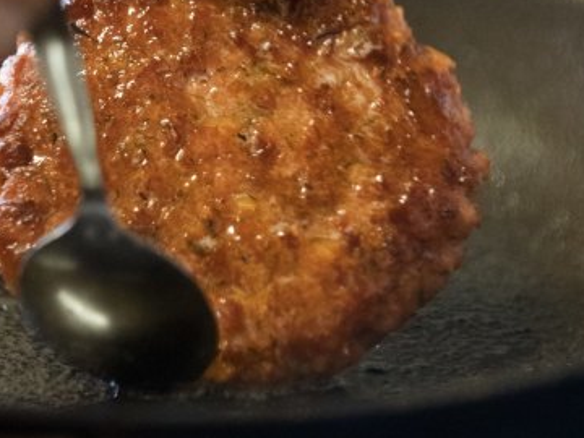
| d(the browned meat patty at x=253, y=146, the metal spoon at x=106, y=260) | 4.9 centimeters. |
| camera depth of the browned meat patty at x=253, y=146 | 50.2 centimeters. |
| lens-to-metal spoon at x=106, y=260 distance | 46.8 centimeters. |
